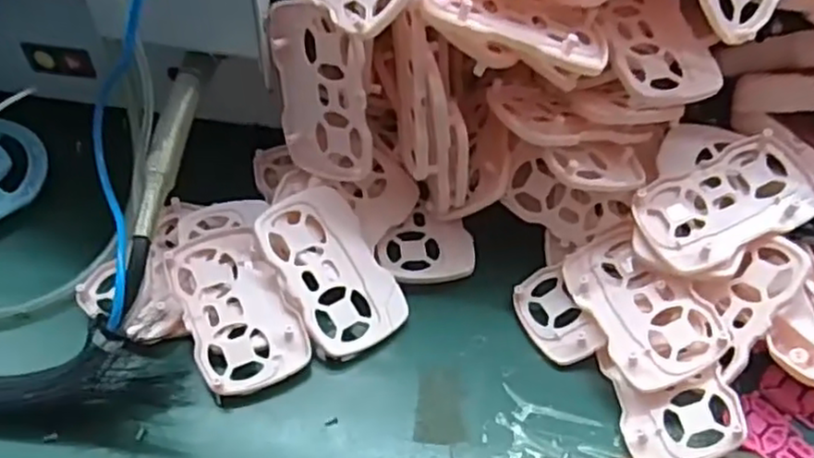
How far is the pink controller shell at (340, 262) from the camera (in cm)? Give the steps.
Edges: (289, 195), (374, 346)
True size: about 9.1 cm
Size in the image = sqrt((374 - 289)^2 + (346 - 195)^2) = 173 px
Focal length: about 690 px
Distance = focal length * true size / size in the image = 690 * 9.1 / 173 = 36.3 cm
